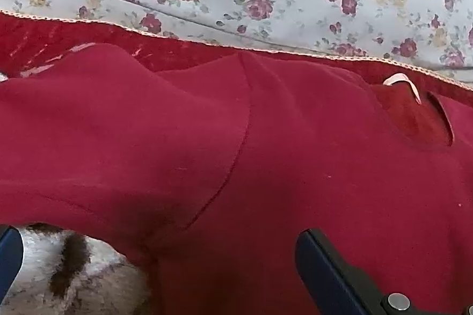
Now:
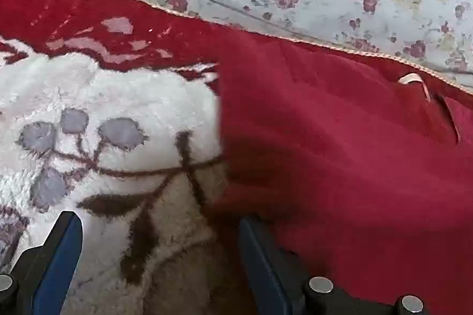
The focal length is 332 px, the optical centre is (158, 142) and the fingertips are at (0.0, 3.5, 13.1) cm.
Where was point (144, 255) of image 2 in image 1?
[73, 271]
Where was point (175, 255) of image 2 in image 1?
[102, 272]
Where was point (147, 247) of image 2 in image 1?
[78, 263]
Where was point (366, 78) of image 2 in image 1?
[344, 83]
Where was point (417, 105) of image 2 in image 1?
[401, 108]
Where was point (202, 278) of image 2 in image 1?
[125, 296]
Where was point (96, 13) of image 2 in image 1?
[70, 40]
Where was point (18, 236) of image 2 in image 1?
out of view
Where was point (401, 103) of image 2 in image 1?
[382, 107]
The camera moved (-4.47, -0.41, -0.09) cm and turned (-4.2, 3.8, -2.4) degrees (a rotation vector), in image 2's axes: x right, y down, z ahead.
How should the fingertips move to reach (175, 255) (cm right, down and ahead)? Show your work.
In image 1: (102, 272)
Lens distortion: small
Without the rotation = (102, 272) rotated by (4.2, -3.8, 2.4) degrees = (76, 243)
Disparity in x = 76 - 175 = -99 px
Pixels from centre = 76 - 158 = -82 px
Depth = (focal length * move right - pixels from centre * move ahead) / disparity = (332 * (-4.47) - (-82) * (-0.09)) / (-99) = (-1484.04 - 7.38) / (-99) = -1491.42 / (-99) = 15.1 cm
Right of the camera: about 0.8 cm
Down from the camera: about 5.4 cm
Offset = (right, down, depth) - fingertips = (0.8, 5.4, 15.1) - (0.0, 3.5, 13.1) = (0.8, 1.9, 2.0) cm
Between the fingers? no
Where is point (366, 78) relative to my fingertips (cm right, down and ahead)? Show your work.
In image 1: (344, 83)
Lens distortion: too large to triangulate
Depth by eye: about 23.8 cm
Right of the camera: about 17.8 cm
Down from the camera: about -5.4 cm
Offset = (right, down, depth) - fingertips = (17.8, -5.4, 23.8) - (0.0, 3.5, 13.1) = (17.8, -8.9, 10.7) cm
Between the fingers? no
